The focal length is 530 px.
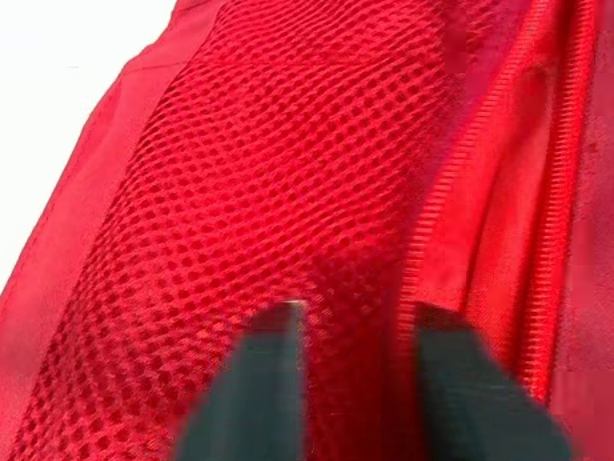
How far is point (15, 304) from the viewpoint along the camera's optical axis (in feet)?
0.444

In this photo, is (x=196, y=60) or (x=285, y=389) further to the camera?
(x=196, y=60)

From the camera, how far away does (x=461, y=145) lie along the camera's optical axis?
0.108 meters

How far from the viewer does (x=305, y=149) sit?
12.7cm

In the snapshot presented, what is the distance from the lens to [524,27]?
12.1 cm

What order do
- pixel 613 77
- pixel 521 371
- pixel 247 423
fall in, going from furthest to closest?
pixel 613 77
pixel 521 371
pixel 247 423

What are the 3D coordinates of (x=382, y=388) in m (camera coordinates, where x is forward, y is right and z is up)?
(0.089, 0.013, -0.027)

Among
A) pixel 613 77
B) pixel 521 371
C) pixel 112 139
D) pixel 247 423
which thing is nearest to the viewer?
pixel 247 423

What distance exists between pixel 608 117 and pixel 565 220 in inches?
1.11

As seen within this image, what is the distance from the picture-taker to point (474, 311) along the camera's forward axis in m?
0.098

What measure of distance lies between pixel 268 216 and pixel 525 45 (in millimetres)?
68

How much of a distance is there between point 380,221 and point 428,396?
0.047m

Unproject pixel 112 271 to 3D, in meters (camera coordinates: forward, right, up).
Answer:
(0.117, -0.044, -0.009)

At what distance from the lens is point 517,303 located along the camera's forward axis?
100 millimetres

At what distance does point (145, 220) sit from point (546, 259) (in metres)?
0.087

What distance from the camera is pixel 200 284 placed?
11.2cm

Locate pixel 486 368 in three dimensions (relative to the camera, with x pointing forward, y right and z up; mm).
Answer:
(72, 25, -19)

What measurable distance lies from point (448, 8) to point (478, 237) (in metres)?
0.064

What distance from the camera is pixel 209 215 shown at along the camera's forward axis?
122 millimetres

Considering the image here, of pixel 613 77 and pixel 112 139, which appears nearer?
pixel 613 77

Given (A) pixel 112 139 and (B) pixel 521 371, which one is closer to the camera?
(B) pixel 521 371

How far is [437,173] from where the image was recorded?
107mm

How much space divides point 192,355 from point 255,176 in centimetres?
4.5
